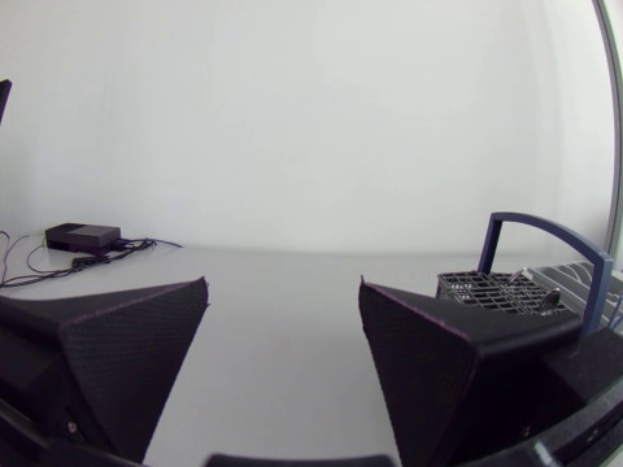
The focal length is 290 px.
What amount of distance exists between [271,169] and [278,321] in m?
0.441

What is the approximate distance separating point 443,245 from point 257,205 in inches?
22.39

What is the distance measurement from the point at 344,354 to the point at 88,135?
0.948 meters

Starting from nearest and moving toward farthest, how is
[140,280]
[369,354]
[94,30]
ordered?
[369,354]
[140,280]
[94,30]

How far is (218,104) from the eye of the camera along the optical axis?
714 millimetres

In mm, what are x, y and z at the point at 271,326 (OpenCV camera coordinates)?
(-61, 147, 445)

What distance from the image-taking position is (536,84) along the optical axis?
2.374 ft

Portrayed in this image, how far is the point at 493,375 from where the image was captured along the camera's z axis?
3.7 centimetres

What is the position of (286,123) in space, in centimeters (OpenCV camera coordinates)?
(-6.6, -28.9, 73.8)

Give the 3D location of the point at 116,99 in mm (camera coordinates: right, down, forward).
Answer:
(-597, -401, 685)

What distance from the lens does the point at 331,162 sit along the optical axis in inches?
30.30

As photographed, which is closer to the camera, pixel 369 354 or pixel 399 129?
pixel 369 354

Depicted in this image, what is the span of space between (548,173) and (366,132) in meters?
0.730

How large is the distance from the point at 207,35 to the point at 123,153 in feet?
1.406

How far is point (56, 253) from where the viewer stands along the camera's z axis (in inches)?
23.53

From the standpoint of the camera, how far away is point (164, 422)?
0.227 meters

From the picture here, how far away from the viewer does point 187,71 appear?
0.683m

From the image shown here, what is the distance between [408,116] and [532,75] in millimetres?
574

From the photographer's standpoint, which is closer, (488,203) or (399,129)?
(399,129)

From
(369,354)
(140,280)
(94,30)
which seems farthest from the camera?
(94,30)

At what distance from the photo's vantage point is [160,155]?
738 mm

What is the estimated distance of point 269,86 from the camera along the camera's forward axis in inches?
27.92

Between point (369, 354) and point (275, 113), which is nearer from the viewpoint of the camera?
point (369, 354)
